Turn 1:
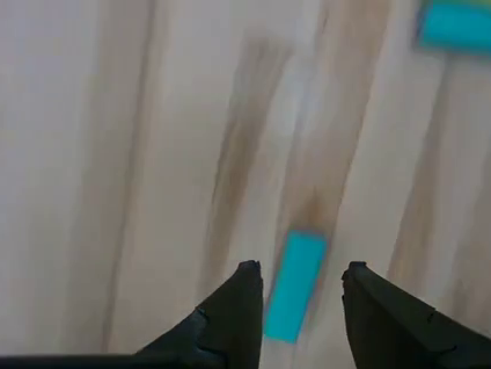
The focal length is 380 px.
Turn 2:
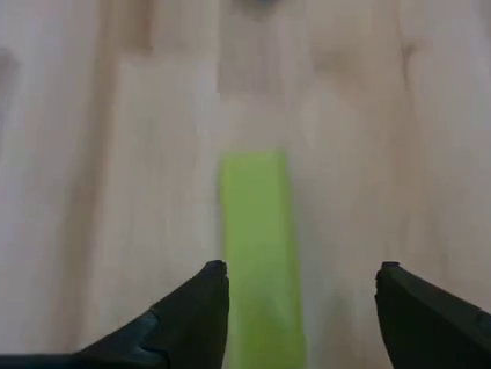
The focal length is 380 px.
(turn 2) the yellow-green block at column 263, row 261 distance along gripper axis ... 17 millimetres.
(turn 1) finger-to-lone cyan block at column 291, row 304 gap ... 150 millimetres.
